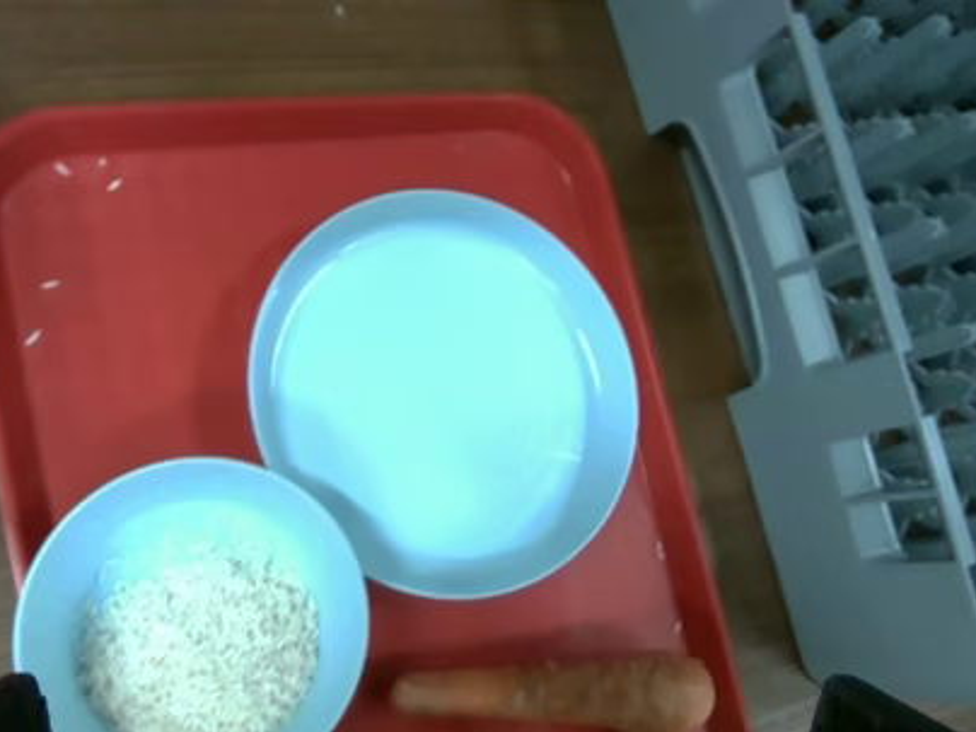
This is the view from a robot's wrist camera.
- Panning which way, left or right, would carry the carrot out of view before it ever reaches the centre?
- Left
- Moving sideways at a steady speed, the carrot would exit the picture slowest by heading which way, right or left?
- Left
